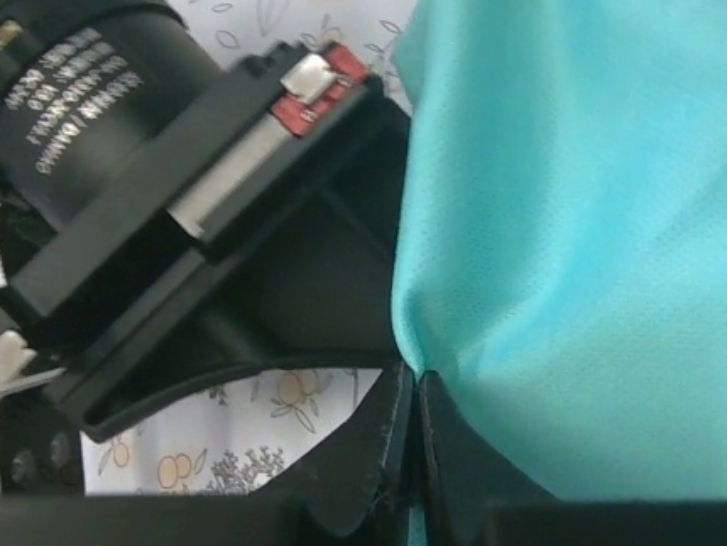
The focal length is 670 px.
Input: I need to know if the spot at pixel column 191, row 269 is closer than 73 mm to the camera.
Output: no
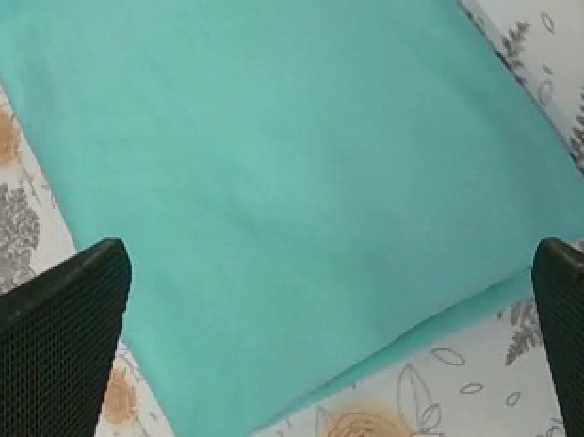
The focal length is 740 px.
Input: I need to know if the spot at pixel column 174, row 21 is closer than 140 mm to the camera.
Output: no
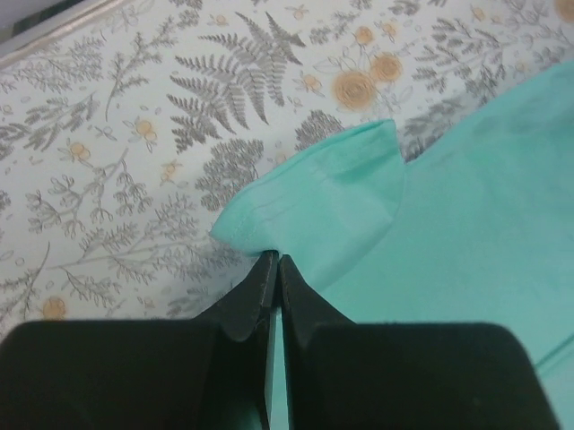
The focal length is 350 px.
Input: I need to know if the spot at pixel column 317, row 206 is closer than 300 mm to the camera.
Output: yes
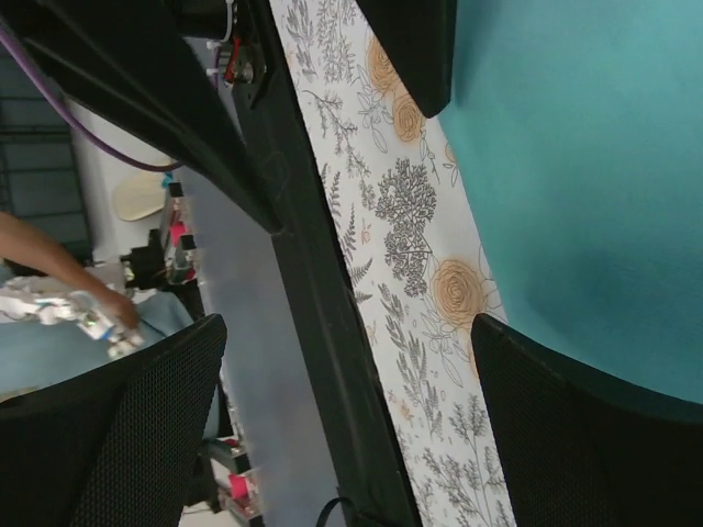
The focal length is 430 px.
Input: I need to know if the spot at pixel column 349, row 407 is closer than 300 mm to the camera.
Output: no
